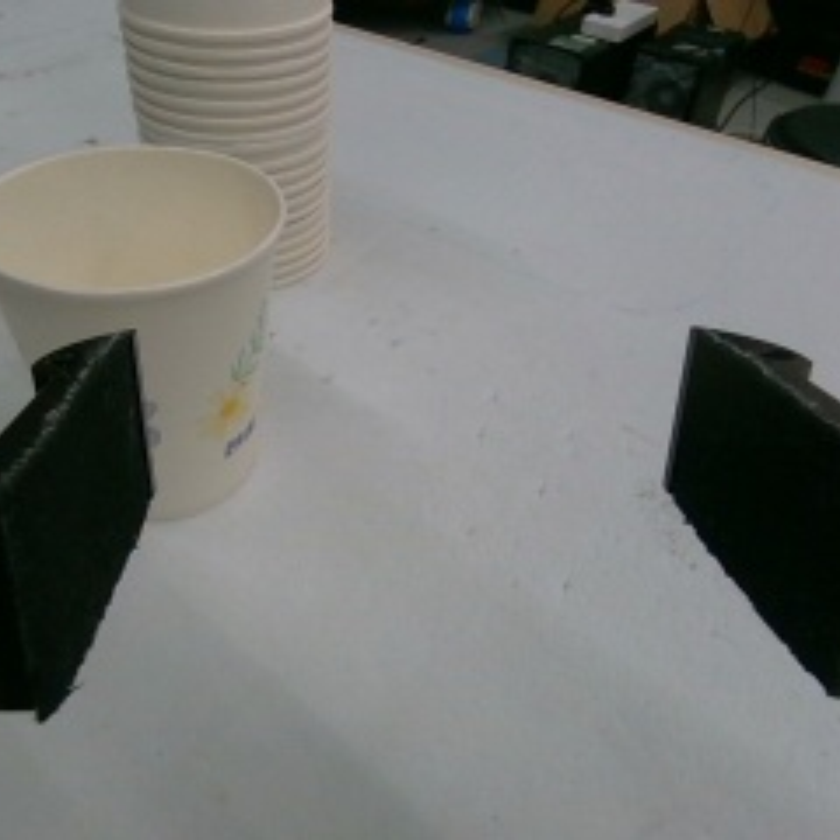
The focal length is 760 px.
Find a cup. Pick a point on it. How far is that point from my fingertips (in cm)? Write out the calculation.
Where the fingertips would meet: at (409, 463), depth ≈ 11.2 cm
Cup: at (120, 236), depth ≈ 21.0 cm
Ahead = object depth - fingertip depth = 21.0 - 11.2 = 9.8 cm
Right of the fingertips ≈ -7.2 cm
Down from the fingertips ≈ -5.7 cm
Distance = √(ahead² + right² + down²) = √(9.8² + (-7.2)² + (-5.7)²) = 13.4 cm
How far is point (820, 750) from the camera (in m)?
0.169
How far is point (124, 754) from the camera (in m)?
0.162
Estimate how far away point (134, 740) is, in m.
0.165
